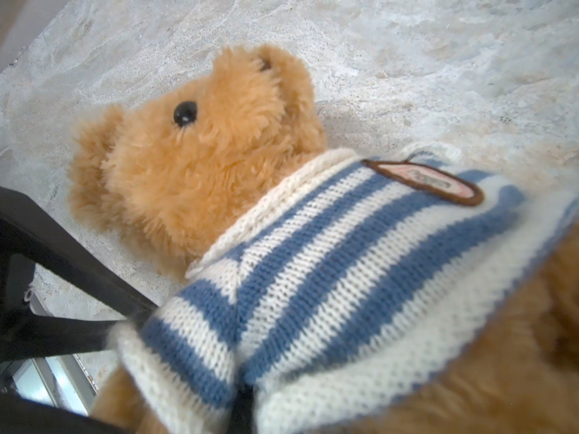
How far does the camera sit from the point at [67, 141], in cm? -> 24.0 centimetres.
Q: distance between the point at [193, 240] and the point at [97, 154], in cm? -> 6.6 centimetres.
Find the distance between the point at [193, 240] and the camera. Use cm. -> 9.2 centimetres.
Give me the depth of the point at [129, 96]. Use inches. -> 9.8 inches.
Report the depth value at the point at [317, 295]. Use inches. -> 2.5 inches.
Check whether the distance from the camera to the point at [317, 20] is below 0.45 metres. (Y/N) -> Y.
